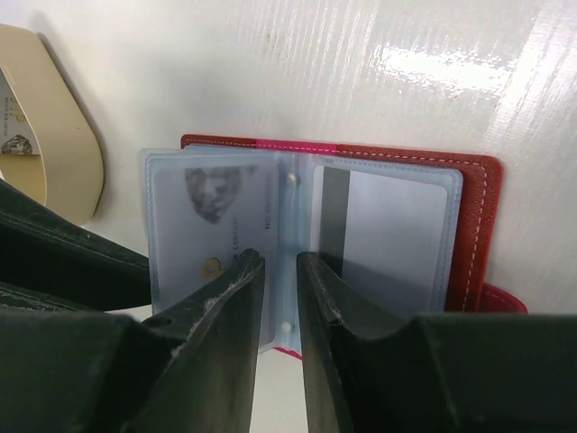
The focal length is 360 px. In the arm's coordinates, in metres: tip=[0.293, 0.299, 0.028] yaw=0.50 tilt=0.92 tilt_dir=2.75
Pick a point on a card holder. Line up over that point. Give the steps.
Card holder: at (473, 226)
Spot straight below the gripper: (292, 253)
Error right in the image ≈ 0.069 m
Error up in the image ≈ 0.023 m
Image right, in the arm's axes = (cos(yaw), sin(yaw)) = (cos(0.50), sin(0.50)) = (0.878, 0.479)
Image up, in the arm's axes = (-sin(yaw), cos(yaw)) = (-0.479, 0.878)
Move = error right × image right + error up × image up = 0.069 × (0.878, 0.479) + 0.023 × (-0.479, 0.878) = (0.050, 0.053) m
New position = tip + move = (0.293, 0.299) + (0.050, 0.053) = (0.343, 0.352) m
Length of the move = √(0.050² + 0.053²) = 0.073 m
Lined up to begin with (within 0.02 m)? 0.073 ≥ 0.02, so no
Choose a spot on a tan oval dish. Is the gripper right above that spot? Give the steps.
Tan oval dish: at (59, 144)
Spot straight below the gripper: (292, 253)
Error right in the image ≈ -0.192 m
Error up in the image ≈ 0.045 m
Image right, in the arm's axes = (cos(yaw), sin(yaw)) = (cos(0.50), sin(0.50)) = (0.878, 0.479)
Image up, in the arm's axes = (-sin(yaw), cos(yaw)) = (-0.479, 0.878)
Move = error right × image right + error up × image up = -0.192 × (0.878, 0.479) + 0.045 × (-0.479, 0.878) = (-0.190, -0.052) m
New position = tip + move = (0.293, 0.299) + (-0.190, -0.052) = (0.103, 0.247) m
Length of the move = √((-0.190)² + (-0.052)²) = 0.197 m
Lined up (within 0.02 m)? 0.197 ≥ 0.02, so no
